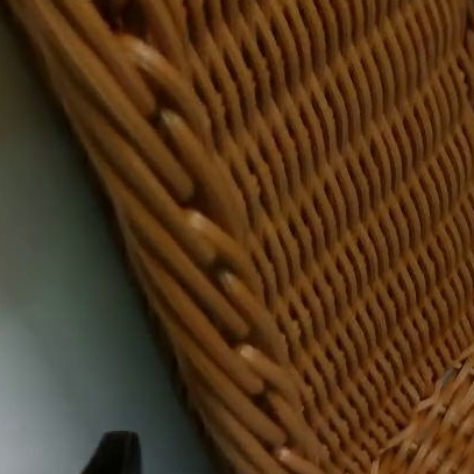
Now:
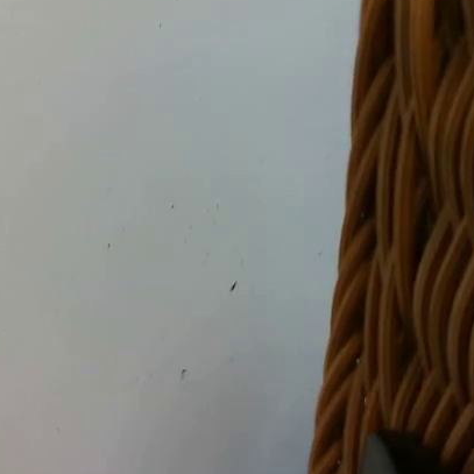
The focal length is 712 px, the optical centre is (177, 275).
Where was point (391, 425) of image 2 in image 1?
moved
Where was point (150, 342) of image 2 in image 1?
out of view
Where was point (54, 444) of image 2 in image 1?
out of view
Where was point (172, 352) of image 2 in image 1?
out of view
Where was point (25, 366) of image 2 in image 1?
out of view
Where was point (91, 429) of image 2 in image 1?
out of view
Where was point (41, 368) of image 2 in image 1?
out of view
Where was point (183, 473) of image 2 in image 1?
out of view
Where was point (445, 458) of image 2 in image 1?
on the gripper
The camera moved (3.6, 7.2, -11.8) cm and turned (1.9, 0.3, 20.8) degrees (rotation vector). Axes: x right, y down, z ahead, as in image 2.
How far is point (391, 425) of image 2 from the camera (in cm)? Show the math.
Same point in image 1: it moved, so can't triangulate
Estimated depth ~ 12.1 cm
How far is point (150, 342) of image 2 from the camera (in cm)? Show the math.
Same point in image 1: out of view, so can't triangulate
Estimated depth ~ 34.1 cm
